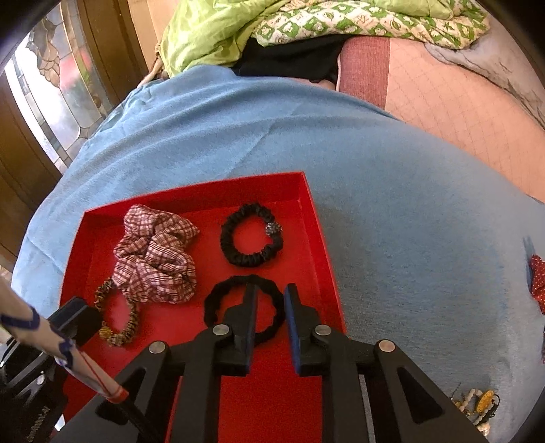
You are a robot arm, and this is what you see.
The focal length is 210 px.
How wide does the black scrunchie at (245, 260) measure? [inches] Roughly is fine.
Answer: about 2 in
Give the depth of the black scrunchie at (245, 260) relative to the camera. [inches] Roughly is fine.
Answer: about 6 in
Is the red tray farther from the camera than the blue sheet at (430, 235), or is it the other way around?
Answer: the blue sheet
